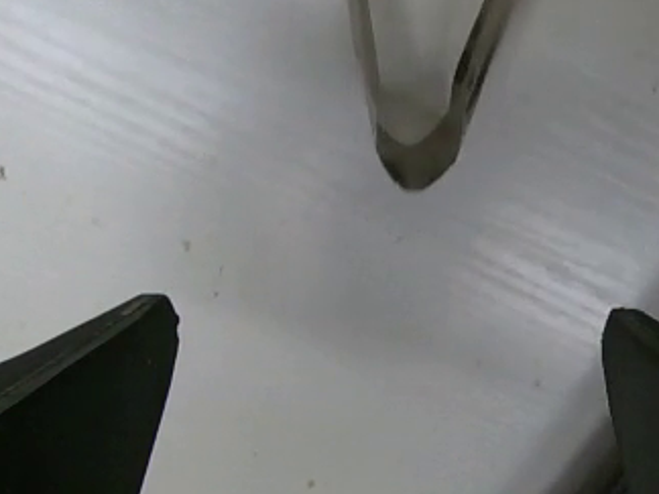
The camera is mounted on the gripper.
Operator: What's the camera's distance to pixel (98, 448)? No need to be exact.
Robot: approximately 12 centimeters
Operator: How far is pixel (216, 257) from where the picture was taken? No need to be exact.
Robot: approximately 23 centimeters
Operator: If I'm looking through this camera, how far away is pixel (434, 45)? No need to be exact.
Robot: approximately 19 centimeters
Operator: Give me the depth of pixel (232, 175). No need to be exact.
Robot: approximately 21 centimeters
